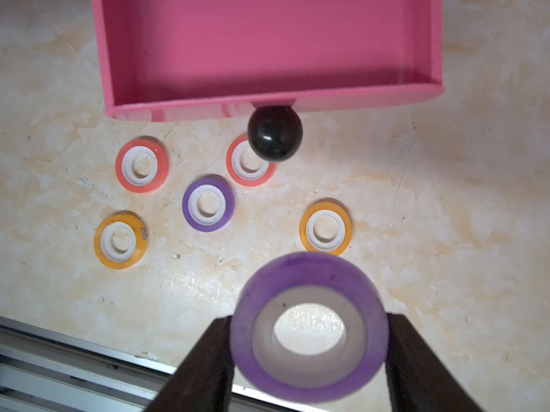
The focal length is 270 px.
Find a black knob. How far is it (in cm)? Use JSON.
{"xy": [274, 133], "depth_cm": 14.5}
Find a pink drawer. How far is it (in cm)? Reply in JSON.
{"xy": [100, 29], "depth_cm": 14.3}
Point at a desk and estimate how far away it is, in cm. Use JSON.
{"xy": [524, 180], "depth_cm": 28.1}
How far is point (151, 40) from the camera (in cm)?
16.2
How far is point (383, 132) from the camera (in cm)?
28.9
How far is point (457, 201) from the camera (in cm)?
28.3
